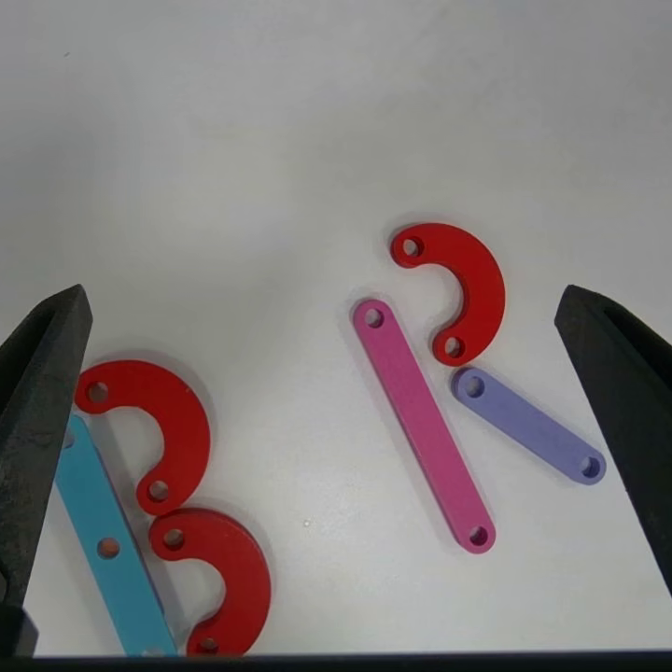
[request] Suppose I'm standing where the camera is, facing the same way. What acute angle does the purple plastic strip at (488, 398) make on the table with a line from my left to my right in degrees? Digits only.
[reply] 34
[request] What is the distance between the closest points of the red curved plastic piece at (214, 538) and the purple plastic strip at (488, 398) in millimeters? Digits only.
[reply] 113
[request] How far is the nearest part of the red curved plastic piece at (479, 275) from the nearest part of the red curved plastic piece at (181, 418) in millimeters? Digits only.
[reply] 109
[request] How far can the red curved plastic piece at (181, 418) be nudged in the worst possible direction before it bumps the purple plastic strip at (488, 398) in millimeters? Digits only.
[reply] 115
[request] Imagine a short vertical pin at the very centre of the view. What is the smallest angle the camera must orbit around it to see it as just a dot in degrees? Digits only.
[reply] 12
